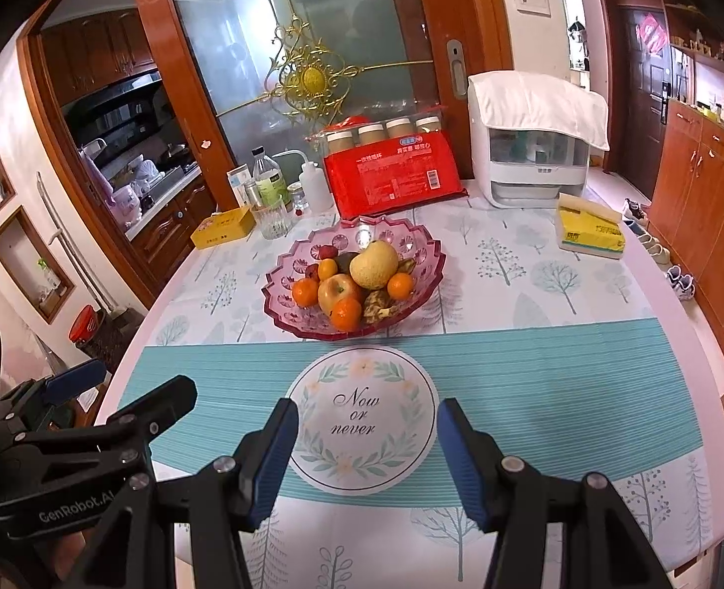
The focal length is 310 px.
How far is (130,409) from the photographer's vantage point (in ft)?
0.300

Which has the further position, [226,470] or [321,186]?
[321,186]

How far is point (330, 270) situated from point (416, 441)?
0.277 m

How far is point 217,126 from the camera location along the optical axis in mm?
715

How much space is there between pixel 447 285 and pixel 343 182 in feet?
1.042

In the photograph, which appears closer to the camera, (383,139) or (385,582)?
(385,582)

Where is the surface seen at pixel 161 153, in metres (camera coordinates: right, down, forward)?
(-1.513, -1.112, 1.778)

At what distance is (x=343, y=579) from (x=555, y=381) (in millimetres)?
340

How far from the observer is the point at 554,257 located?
0.468 m

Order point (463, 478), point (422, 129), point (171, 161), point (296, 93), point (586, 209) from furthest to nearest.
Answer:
1. point (171, 161)
2. point (296, 93)
3. point (422, 129)
4. point (586, 209)
5. point (463, 478)

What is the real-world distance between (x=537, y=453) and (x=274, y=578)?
32.7 cm

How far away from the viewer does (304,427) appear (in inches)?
13.85

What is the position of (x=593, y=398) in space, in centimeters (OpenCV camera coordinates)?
(29.0, 12.1, 28.3)

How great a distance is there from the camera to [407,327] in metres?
0.431

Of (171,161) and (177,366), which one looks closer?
(177,366)

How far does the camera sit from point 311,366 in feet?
1.375

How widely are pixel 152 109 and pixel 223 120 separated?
189.7 centimetres

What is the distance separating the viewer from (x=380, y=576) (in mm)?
206

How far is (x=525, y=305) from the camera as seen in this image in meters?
0.411

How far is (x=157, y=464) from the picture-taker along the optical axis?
0.339 metres

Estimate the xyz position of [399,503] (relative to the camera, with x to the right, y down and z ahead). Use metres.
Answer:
(0.039, 0.217, 0.262)

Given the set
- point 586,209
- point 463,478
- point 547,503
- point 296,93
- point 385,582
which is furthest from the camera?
point 296,93

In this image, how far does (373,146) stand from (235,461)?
63.3 centimetres
